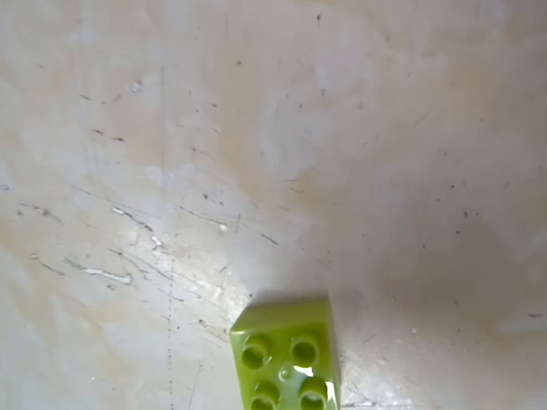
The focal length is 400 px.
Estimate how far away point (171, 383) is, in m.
0.158
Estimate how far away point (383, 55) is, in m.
0.124
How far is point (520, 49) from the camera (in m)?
0.119
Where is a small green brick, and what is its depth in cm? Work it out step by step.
Position in the image: (278, 335)
Endpoints: (236, 367), (336, 357)
Size in pixels = √((336 − 236)² + (367 − 357)²) = 100 px
Real size ≈ 3.1 cm
Depth = focal length × real size / size in pixels = 400 × 3.1 / 100 = 12.4 cm
